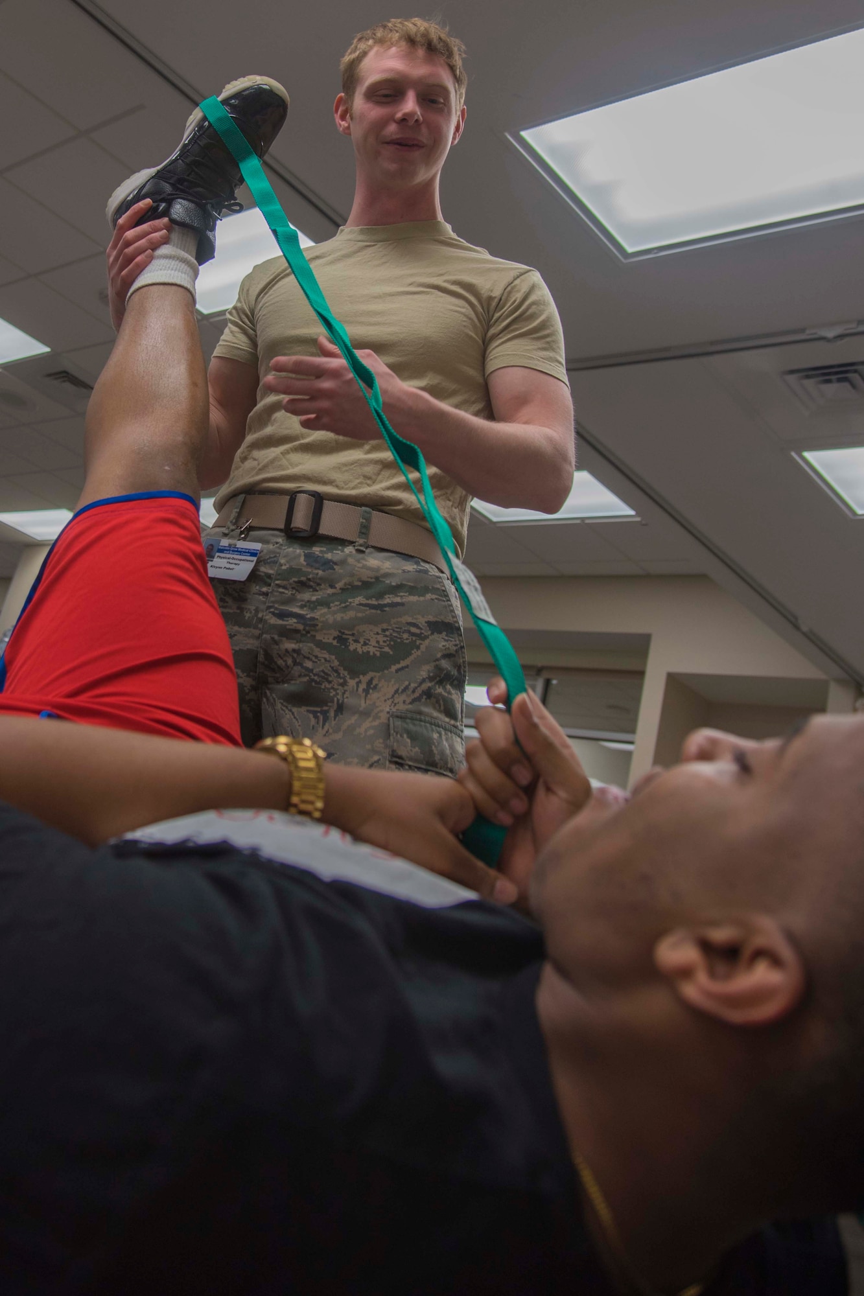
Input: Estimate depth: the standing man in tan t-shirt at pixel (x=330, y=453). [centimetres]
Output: Estimated at 178.4cm.
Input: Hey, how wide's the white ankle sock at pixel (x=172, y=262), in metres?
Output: Approximately 0.078m.
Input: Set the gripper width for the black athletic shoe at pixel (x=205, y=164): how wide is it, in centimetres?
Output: It's about 11.3cm across.
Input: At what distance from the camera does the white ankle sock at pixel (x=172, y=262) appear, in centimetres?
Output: Depth: 173.5cm.
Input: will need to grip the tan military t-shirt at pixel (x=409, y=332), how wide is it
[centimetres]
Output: Best guess: 51.8cm.
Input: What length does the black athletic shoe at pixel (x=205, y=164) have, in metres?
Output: 0.291m or so.
